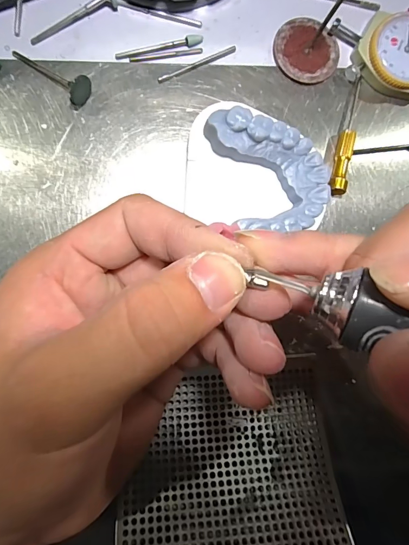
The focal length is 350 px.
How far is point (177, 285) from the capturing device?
9.1 centimetres

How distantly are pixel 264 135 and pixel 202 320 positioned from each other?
0.098 metres

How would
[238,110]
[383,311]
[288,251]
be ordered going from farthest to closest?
[238,110] > [288,251] > [383,311]

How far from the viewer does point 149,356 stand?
0.275 ft

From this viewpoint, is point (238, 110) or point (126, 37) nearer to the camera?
point (238, 110)

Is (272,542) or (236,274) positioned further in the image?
(272,542)

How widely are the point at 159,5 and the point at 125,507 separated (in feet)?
0.771

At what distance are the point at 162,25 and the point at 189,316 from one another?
0.162 m

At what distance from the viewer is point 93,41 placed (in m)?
0.170

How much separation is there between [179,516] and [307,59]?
22.6cm

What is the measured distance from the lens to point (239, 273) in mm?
98

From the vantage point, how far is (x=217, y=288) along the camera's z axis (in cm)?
9.5

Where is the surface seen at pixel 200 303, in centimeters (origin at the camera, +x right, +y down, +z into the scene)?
(-0.1, 0.8, 9.2)

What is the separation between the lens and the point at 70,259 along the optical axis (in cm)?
11.6

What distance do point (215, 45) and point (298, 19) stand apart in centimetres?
4.7

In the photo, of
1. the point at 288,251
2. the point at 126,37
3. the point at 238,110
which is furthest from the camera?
the point at 126,37

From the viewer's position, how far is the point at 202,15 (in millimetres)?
176

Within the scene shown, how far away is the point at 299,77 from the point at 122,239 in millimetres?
134

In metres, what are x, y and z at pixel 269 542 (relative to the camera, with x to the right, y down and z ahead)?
(0.027, 0.112, 0.154)

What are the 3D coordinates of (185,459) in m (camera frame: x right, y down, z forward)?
(-0.009, 0.084, 0.165)

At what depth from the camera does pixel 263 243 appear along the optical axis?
0.103 metres

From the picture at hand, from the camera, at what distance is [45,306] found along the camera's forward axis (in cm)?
11.1
